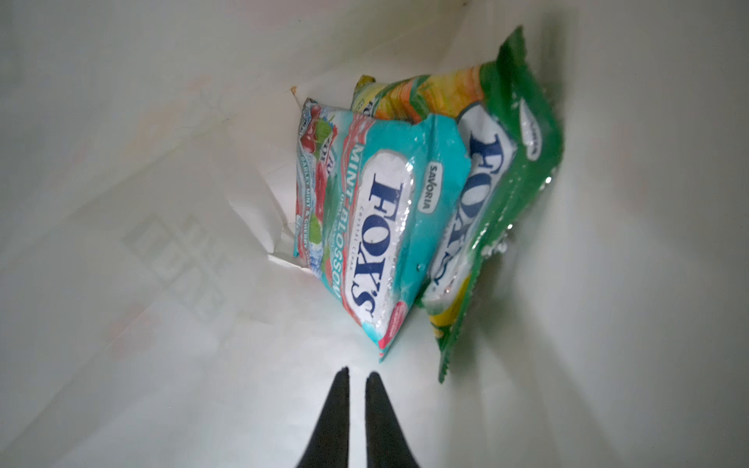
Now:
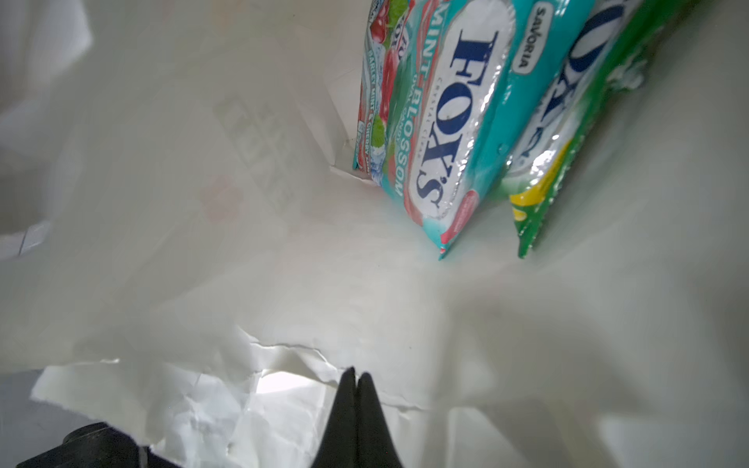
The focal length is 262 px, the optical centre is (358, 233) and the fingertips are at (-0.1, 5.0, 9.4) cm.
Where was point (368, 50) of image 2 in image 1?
[300, 155]
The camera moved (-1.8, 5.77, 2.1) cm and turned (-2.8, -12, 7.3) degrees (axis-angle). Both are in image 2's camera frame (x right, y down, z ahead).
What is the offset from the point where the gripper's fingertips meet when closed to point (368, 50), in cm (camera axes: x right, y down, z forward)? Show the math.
Same point in image 1: (300, 155)
Lens distortion: small
With the camera's turn undone = (300, 155) rotated by (2.8, 12, -7.3) degrees = (345, 148)
Parallax in y = 148 - 50 = 98 px
Pixels from centre = 148 - 233 = -85 px
Depth = (focal length * move down - pixels from centre * move ahead) / parallax = (262 * 5.77 - (-85) * 2.1) / 98 = (1511.74 - (-178.5)) / 98 = 1690.24 / 98 = 17.2 cm
Right of the camera: about 0.7 cm
Down from the camera: about -11.3 cm
From the fingertips = (right, down, depth) - fingertips = (0.7, -11.3, 17.2) - (-0.1, 5.0, 9.4) = (0.8, -16.3, 7.8) cm
Between the fingers? no
